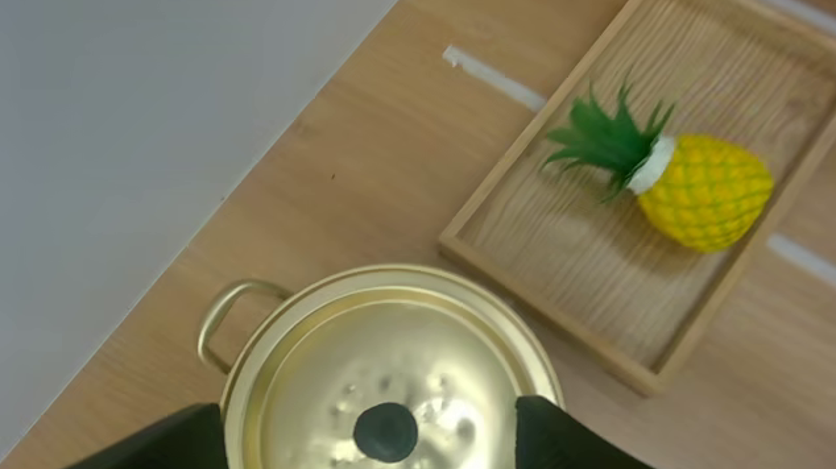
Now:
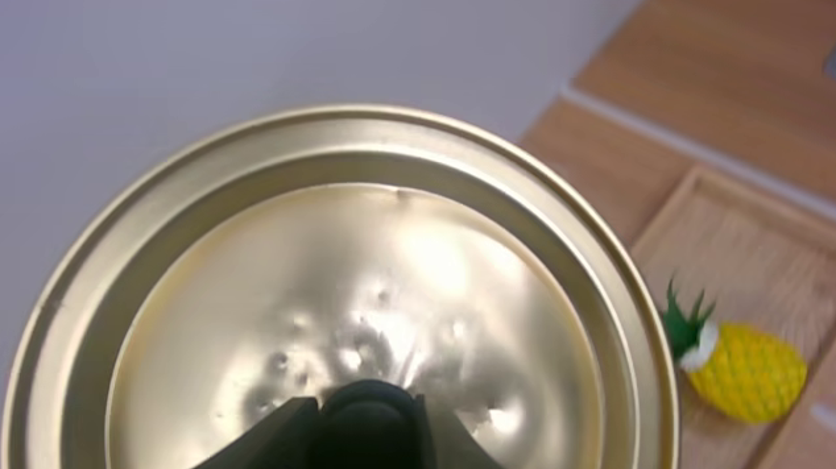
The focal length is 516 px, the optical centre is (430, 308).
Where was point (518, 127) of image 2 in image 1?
out of view
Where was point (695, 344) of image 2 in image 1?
[648, 158]
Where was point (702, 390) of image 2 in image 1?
[652, 214]
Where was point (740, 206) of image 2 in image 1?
[711, 8]
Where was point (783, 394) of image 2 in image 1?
[744, 212]
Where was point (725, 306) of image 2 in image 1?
[686, 127]
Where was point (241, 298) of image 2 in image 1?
out of view
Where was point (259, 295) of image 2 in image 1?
out of view
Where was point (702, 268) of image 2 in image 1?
[662, 84]
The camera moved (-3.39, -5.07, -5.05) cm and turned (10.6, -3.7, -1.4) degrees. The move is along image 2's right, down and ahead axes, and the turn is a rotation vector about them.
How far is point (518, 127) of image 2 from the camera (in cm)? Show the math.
In image 1: out of view, so can't triangulate
Depth ≈ 48.1 cm
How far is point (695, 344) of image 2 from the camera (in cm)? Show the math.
In image 1: (648, 158)
Lens distortion: small
With the camera's turn undone = (648, 158) rotated by (-10.6, 3.7, 1.4) degrees = (682, 260)
Disparity in y = 260 - 344 = -84 px
Pixels from centre = 260 - 308 = -48 px
Depth = (focal length · move down - pixels from centre · move ahead) / disparity = (516 · (-5.07) - (-48) · (-5.05)) / (-84) = (-2616.12 - 242.4) / (-84) = -2858.52 / (-84) = 34.0 cm
